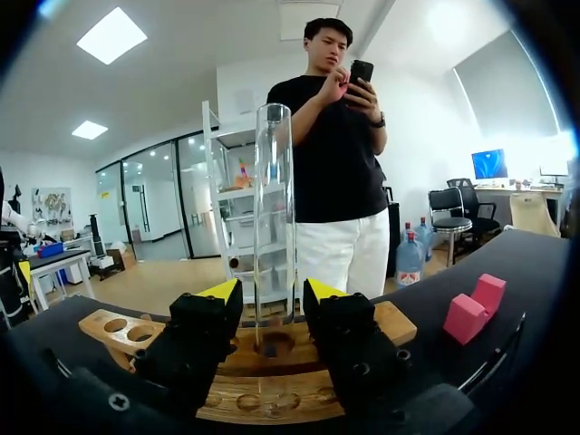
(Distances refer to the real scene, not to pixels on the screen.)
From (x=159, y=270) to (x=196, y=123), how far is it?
2.61 meters

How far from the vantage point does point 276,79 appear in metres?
1.71

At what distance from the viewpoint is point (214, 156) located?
160.6 centimetres

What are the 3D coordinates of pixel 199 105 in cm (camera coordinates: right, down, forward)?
(-123.6, -166.7, 252.1)

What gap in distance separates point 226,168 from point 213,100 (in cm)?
151.6

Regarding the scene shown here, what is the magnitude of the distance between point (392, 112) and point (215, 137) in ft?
6.35

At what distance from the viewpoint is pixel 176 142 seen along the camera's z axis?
3042 millimetres

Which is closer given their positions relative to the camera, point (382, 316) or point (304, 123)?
point (382, 316)

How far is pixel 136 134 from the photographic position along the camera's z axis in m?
2.82

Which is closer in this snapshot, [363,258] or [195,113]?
[363,258]

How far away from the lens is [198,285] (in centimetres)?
209.2

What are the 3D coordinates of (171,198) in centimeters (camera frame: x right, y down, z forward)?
(-207.2, -25.0, 333.0)

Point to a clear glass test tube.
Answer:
[274,208]

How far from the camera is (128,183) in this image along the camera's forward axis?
3209 mm

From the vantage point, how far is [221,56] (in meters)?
1.57

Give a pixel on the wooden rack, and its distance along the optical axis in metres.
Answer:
(273, 363), 0.068 metres

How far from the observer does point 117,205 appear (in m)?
3.08

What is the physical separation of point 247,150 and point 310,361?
1834 mm

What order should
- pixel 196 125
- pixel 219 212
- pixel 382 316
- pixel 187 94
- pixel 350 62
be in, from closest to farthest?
pixel 382 316
pixel 219 212
pixel 350 62
pixel 187 94
pixel 196 125
